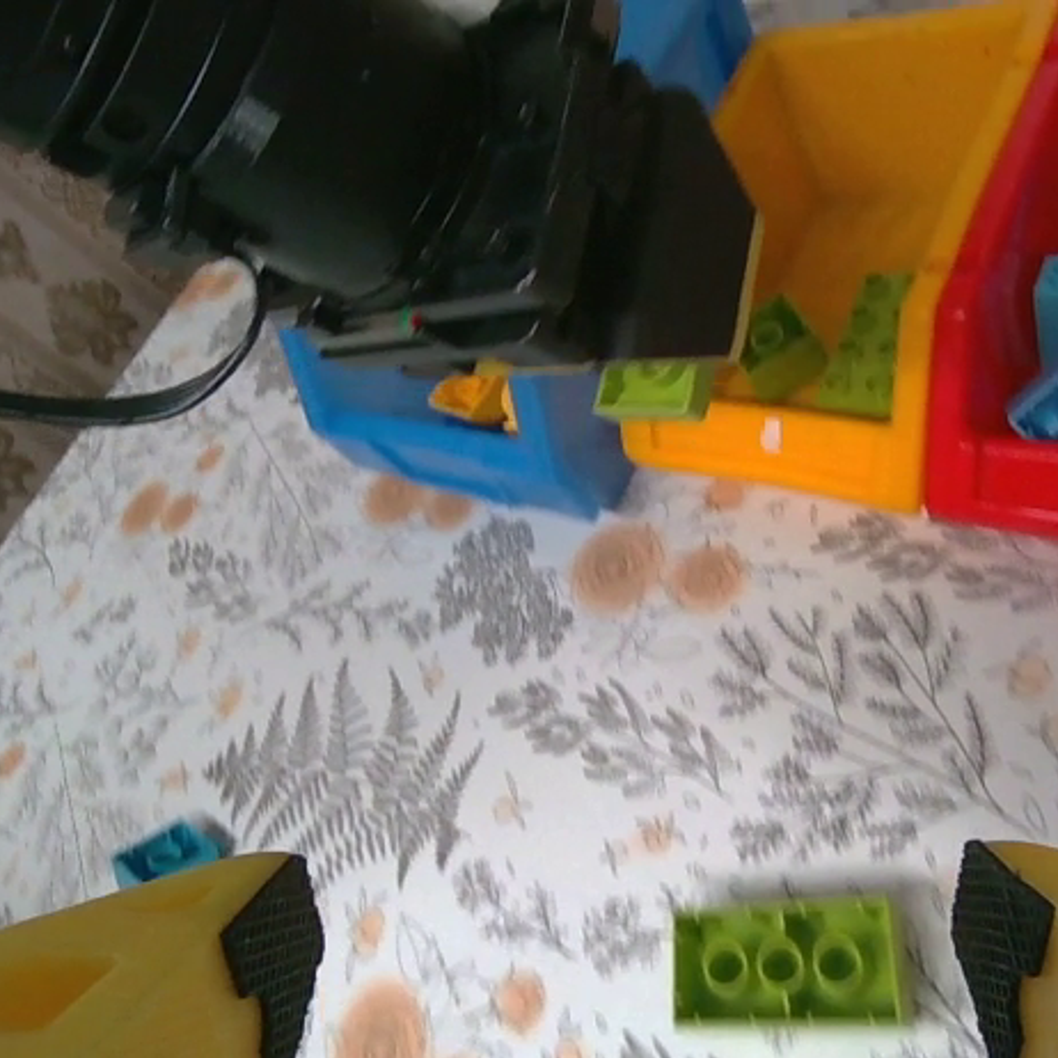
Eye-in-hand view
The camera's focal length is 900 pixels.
Q1. Give a pixel on a lime green lego, and its distance along the optical axis in millimeters.
A1. x=791, y=962, 247 mm

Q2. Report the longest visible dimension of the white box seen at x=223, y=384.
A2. no white box in this image

